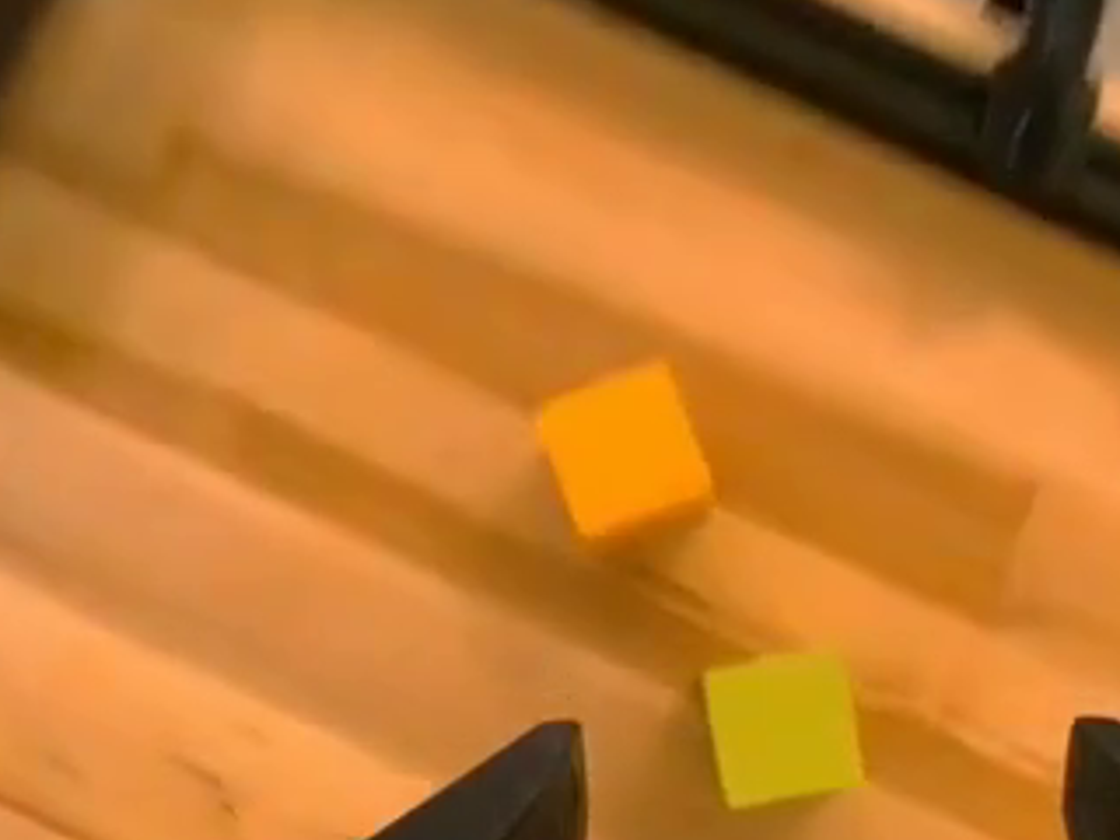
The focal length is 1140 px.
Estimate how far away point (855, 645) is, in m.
0.272
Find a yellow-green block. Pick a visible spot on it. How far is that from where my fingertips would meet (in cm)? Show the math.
Where the fingertips would meet: pixel (845, 769), depth ≈ 10.9 cm
Yellow-green block: pixel (785, 729), depth ≈ 23.9 cm
Forward = object depth − fingertip depth = 23.9 − 10.9 = 13.0 cm
Right of the fingertips ≈ 0.0 cm
Down from the fingertips ≈ 1.4 cm
Straight-line distance = √(forward² + right² + down²) = √(13.0² + 0.0² + 1.4²) = 13.1 cm
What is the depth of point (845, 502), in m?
0.275
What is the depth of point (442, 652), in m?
0.268
